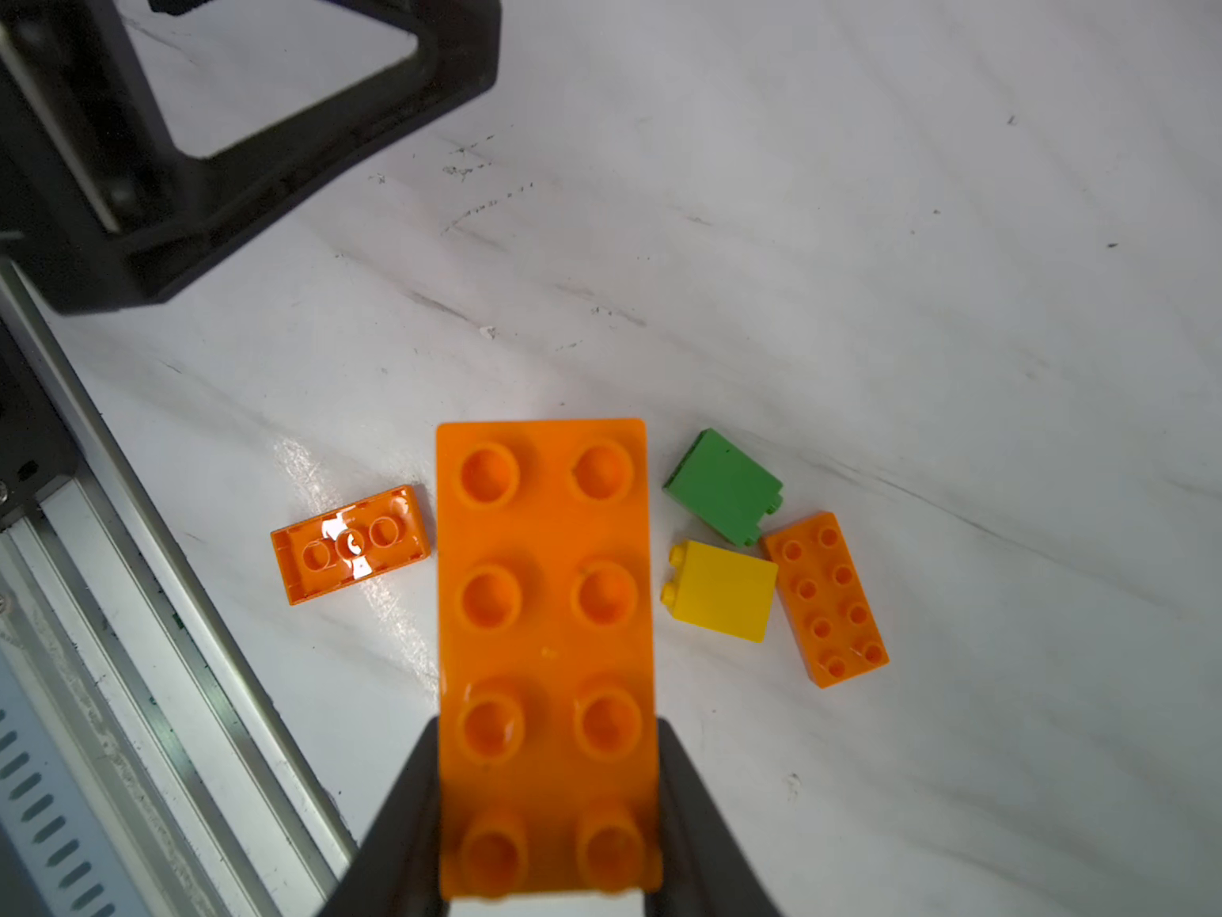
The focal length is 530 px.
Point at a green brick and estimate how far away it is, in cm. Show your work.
Position in the image: (719, 483)
Edge pixels: (684, 457), (762, 516)
Size in the image = √((762 - 684)² + (516 - 457)²) = 98 px
Real size ≈ 4.0 cm
Distance from the camera = focal length · real size / size in the image = 530 · 4.0 / 98 = 21.6 cm
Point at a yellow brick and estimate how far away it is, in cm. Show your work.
Position in the image: (719, 595)
Edge pixels: (672, 578), (771, 603)
Size in the image = √((771 - 672)² + (603 - 578)²) = 102 px
Real size ≈ 4.2 cm
Distance from the camera = focal length · real size / size in the image = 530 · 4.2 / 102 = 21.8 cm
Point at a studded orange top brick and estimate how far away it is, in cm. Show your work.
Position in the image: (545, 622)
Edge pixels: (440, 661), (652, 656)
Size in the image = √((652 - 440)² + (661 - 656)²) = 212 px
Real size ≈ 3.0 cm
Distance from the camera = focal length · real size / size in the image = 530 · 3.0 / 212 = 7.5 cm
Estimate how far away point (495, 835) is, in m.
0.072
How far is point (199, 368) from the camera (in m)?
0.251
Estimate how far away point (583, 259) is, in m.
0.247
